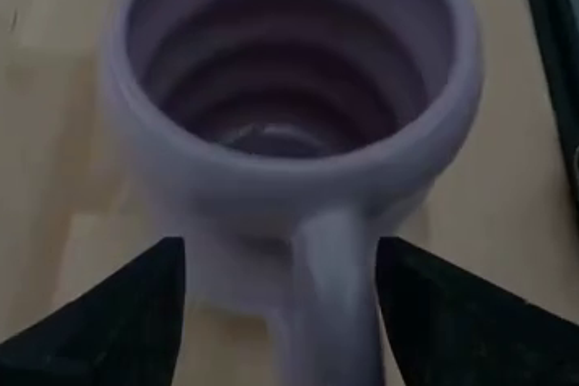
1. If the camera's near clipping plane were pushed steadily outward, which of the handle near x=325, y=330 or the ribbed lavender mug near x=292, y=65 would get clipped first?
the handle
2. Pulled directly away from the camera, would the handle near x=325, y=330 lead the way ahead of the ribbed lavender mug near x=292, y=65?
no
